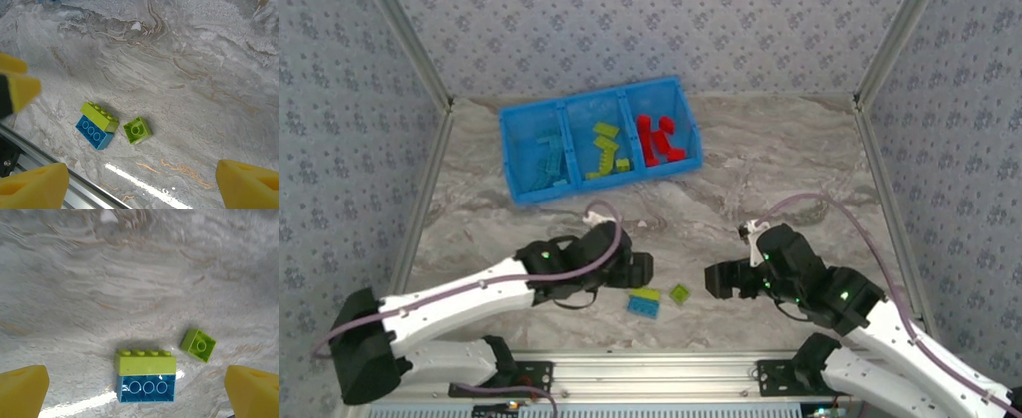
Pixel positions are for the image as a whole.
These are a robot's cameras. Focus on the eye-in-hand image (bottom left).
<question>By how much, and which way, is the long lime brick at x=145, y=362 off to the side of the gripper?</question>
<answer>right: 1.0 cm</answer>
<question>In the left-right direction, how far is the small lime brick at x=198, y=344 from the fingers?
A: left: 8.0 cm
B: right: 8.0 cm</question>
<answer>B</answer>
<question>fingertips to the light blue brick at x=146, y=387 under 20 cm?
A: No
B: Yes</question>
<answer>B</answer>
